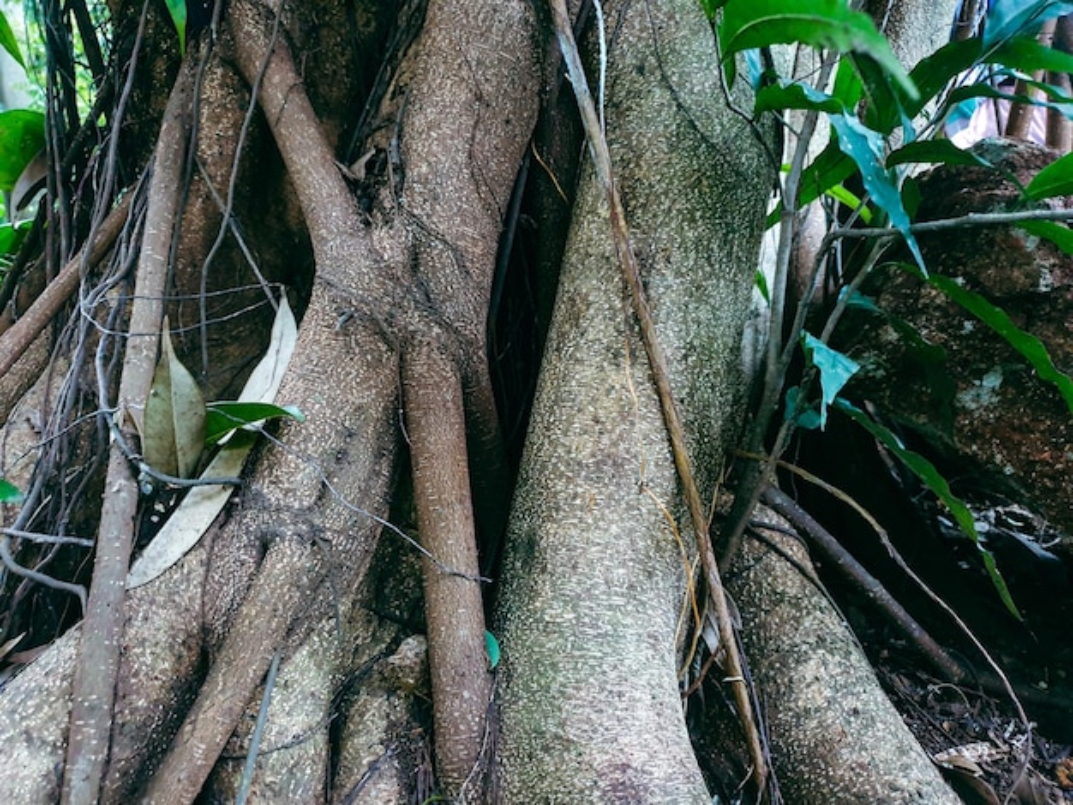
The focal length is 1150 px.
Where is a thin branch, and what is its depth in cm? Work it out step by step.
Position in the image: (864, 583)
Endpoints: (767, 487), (964, 679)
Apparent size = sqrt((964 - 767)^2 + (679 - 487)^2) = 275 px
Real size: about 27.8 cm
Depth = focal length * real size / apparent size = 1150 * 27.8 / 275 = 116.3 cm
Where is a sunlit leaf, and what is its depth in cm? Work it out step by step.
Position in the image: (220, 465)
Endpoints: (137, 584), (295, 324)
Apparent size = sqrt((295 - 137)^2 + (584 - 324)^2) = 304 px
Real size: about 24.3 cm
Depth = focal length * real size / apparent size = 1150 * 24.3 / 304 = 91.9 cm
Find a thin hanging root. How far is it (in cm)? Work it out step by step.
Position in the image: (451, 559)
Endpoints: (431, 346), (461, 792)
Apparent size = sqrt((461 - 431)^2 + (792 - 346)^2) = 447 px
Real size: about 36.9 cm
Depth = focal length * real size / apparent size = 1150 * 36.9 / 447 = 94.9 cm
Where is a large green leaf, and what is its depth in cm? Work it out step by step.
Position in the image: (938, 490)
Endpoints: (842, 399), (1020, 619)
Apparent size = sqrt((1020 - 842)^2 + (619 - 399)^2) = 283 px
Real size: about 24.8 cm
Depth = focal length * real size / apparent size = 1150 * 24.8 / 283 = 100.8 cm
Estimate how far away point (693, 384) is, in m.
1.03
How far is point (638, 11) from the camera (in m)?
1.16
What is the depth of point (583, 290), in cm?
105.5
